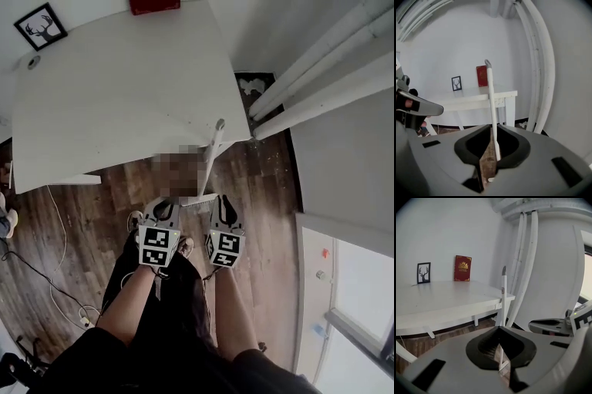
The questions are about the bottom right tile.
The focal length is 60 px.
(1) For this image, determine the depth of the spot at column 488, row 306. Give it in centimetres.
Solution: ~25.4 centimetres.
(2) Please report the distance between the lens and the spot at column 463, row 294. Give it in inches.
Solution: ~9.9 inches.
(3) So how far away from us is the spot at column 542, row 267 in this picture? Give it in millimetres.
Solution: ~555 millimetres.
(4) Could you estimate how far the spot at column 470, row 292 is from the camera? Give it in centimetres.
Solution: ~29.9 centimetres.
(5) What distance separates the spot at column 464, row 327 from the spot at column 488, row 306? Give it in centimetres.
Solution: ~89.9 centimetres.
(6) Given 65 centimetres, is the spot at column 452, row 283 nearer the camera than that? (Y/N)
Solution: Y.
